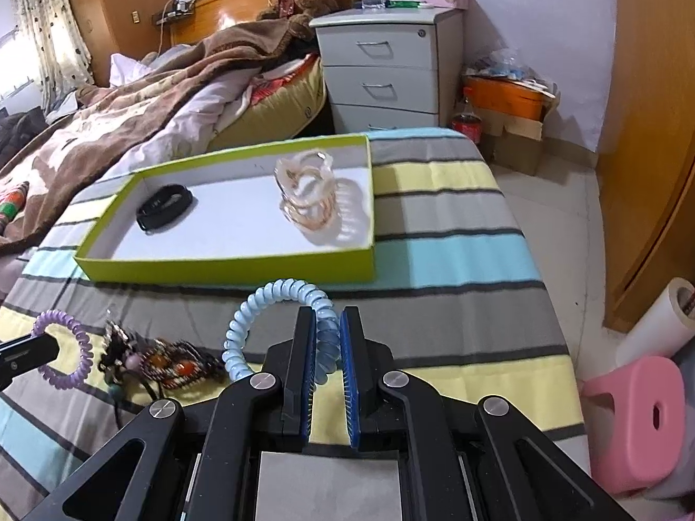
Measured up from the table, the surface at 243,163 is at 1.5 centimetres.
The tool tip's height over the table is 6.2 centimetres.
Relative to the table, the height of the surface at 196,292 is 0.0 centimetres.
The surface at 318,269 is 1.7 centimetres above the table.
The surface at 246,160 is 1.8 centimetres above the table.
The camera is 17.7 centimetres above the table.
